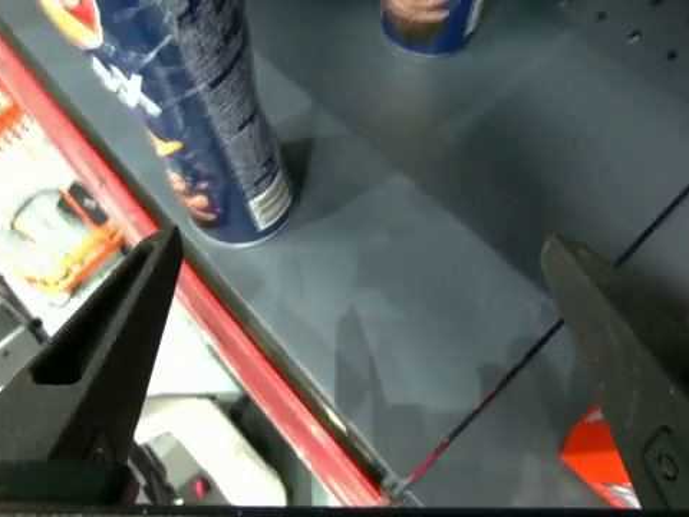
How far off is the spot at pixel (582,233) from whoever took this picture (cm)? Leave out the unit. 26.5
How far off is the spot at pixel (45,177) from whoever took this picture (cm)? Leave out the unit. 136.8
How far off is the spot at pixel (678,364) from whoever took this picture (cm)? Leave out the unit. 8.1
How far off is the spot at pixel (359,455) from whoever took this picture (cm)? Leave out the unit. 22.5
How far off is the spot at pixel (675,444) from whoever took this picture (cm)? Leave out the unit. 7.6
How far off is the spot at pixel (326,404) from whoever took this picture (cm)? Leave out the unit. 23.4
